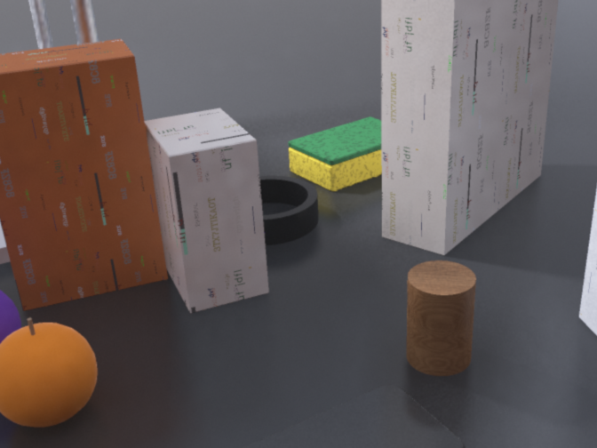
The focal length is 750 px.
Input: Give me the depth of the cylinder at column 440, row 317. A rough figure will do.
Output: about 44 cm
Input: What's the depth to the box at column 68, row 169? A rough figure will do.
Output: about 51 cm
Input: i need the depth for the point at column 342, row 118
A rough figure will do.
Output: about 90 cm
